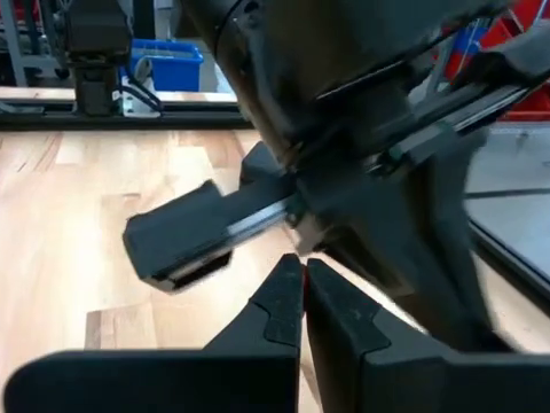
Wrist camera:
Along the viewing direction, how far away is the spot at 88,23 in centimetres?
~42.0 cm
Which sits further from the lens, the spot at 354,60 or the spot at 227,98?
the spot at 227,98
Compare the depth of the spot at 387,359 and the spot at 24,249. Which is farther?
the spot at 24,249
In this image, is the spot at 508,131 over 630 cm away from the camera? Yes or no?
no
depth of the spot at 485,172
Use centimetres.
~254.2 cm
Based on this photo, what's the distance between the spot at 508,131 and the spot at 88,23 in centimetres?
~331.8 cm
